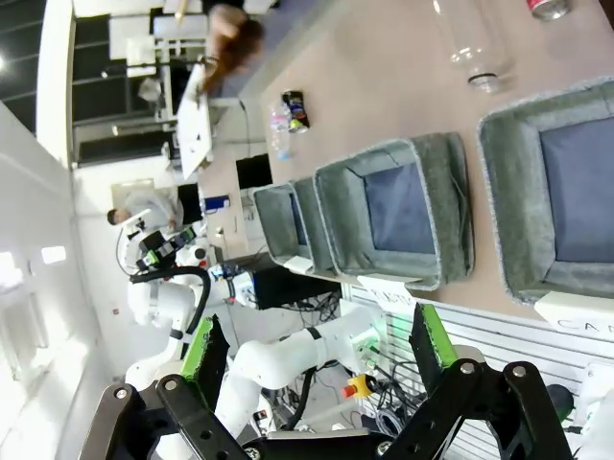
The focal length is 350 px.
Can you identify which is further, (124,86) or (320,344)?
(124,86)

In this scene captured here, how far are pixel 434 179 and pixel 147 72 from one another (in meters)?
5.181

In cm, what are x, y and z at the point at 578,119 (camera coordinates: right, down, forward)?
(30.7, -13.2, 29.1)

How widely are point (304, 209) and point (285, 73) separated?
1.463 feet

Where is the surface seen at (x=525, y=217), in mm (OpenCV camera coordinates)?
(273, -24, 375)

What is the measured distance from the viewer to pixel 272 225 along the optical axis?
987 mm

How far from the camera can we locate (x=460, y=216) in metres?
0.473

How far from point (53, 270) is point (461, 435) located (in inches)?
171.65

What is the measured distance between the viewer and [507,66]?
367 millimetres

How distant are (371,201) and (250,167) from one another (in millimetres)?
1648

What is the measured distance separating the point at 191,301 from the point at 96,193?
182.66 inches

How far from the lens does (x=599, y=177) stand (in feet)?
0.944

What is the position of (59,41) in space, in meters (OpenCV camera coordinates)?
(-3.350, -2.651, 3.324)

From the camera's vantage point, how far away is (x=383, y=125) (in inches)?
24.47

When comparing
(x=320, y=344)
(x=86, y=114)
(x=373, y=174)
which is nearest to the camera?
(x=373, y=174)

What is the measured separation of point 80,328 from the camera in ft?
12.446

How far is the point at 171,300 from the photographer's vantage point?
854mm

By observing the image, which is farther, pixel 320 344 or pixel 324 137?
pixel 320 344

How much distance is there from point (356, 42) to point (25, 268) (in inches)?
145.27

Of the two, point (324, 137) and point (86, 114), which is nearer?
point (324, 137)

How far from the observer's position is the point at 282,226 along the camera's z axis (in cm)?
98.9

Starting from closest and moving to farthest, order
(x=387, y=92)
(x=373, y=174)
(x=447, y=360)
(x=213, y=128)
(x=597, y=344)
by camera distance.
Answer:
(x=447, y=360)
(x=597, y=344)
(x=387, y=92)
(x=373, y=174)
(x=213, y=128)

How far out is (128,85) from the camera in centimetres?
427.1
